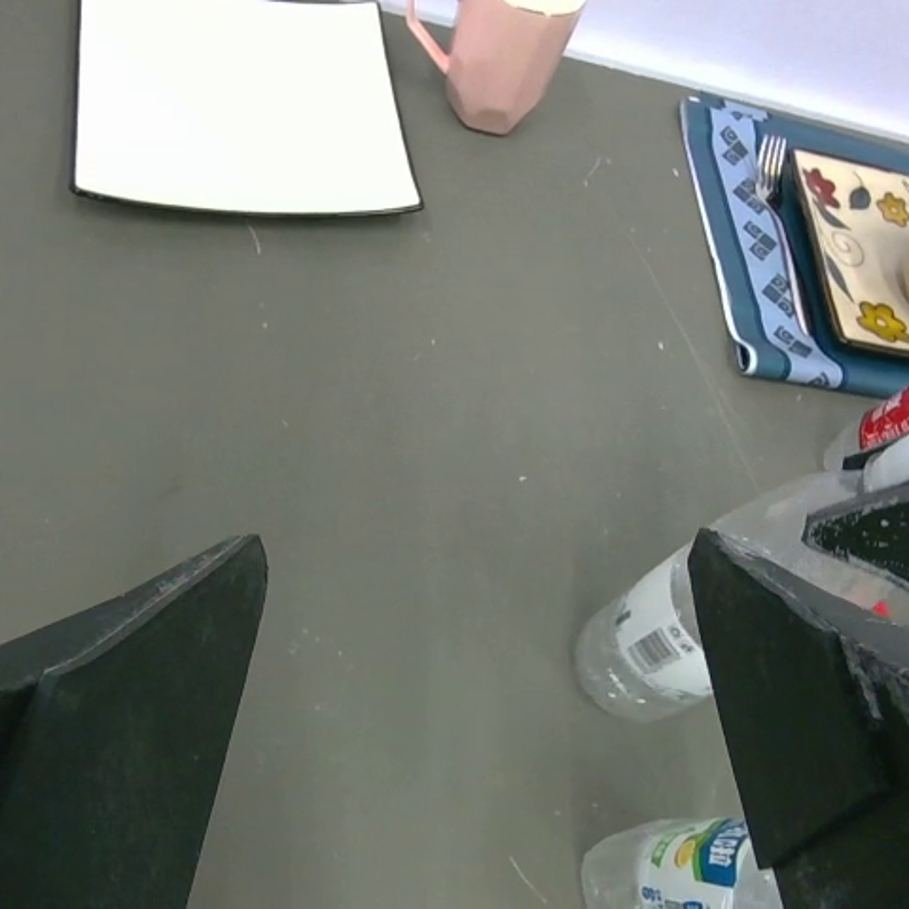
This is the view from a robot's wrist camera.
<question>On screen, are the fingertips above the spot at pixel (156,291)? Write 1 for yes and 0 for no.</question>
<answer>0</answer>
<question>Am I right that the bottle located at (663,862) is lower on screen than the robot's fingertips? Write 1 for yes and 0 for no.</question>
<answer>1</answer>
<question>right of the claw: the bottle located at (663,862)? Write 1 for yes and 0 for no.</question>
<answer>1</answer>
